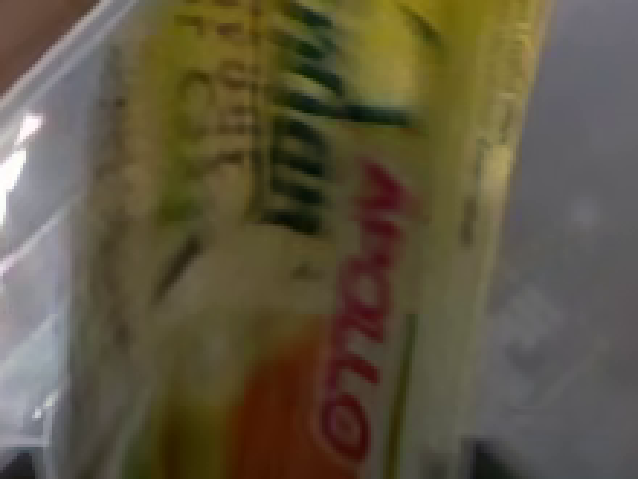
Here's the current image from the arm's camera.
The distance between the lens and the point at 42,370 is 25.0 cm.
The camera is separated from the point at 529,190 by 23.5 cm.
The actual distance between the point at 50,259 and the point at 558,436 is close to 13.9 cm.
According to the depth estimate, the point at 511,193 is 23.6 cm from the camera.
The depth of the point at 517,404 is 22.7 cm.
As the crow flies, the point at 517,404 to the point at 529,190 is 5.1 cm.
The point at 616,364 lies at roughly 22.5 cm from the camera.
